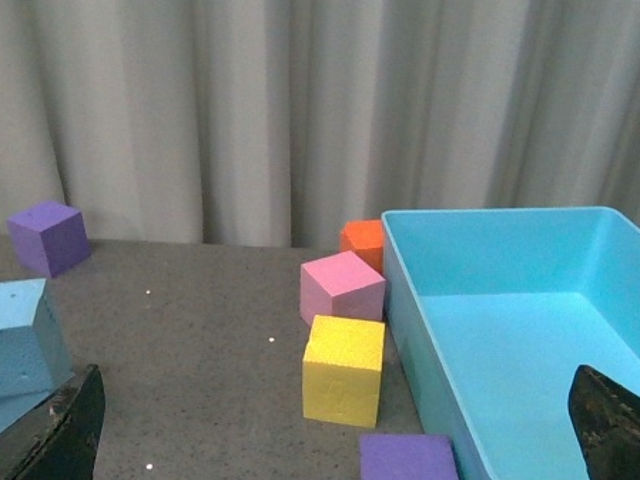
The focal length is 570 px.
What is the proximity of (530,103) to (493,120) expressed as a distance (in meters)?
0.07

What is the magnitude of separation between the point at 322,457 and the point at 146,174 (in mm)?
395

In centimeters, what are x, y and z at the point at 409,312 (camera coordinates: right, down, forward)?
(7.2, 5.9, 46.3)

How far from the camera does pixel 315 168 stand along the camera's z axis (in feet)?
2.30

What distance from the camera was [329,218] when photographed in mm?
730

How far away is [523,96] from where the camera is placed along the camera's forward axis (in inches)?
25.82

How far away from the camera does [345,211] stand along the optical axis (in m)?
0.71

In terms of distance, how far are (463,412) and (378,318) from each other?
0.21 meters

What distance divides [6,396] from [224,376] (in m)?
0.18

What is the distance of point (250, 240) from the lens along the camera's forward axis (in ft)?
2.35

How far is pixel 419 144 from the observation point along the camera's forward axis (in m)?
0.71

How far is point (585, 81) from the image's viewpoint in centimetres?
64.6

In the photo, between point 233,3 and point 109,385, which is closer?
point 109,385

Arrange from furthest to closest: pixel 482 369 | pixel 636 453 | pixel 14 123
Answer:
1. pixel 14 123
2. pixel 482 369
3. pixel 636 453

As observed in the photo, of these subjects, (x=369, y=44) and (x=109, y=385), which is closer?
(x=109, y=385)

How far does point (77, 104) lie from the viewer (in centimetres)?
64.3

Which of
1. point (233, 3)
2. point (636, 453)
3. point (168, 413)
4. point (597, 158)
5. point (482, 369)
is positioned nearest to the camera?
point (636, 453)

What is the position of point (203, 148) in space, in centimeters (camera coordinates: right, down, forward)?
(-14.2, -11.0, 68.1)

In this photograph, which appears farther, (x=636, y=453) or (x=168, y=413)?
(x=168, y=413)

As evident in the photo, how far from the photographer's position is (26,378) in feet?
1.25

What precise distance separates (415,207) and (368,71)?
0.679ft

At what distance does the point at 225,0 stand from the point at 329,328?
0.36 m

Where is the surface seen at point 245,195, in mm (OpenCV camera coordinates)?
(-90, -54, 687)
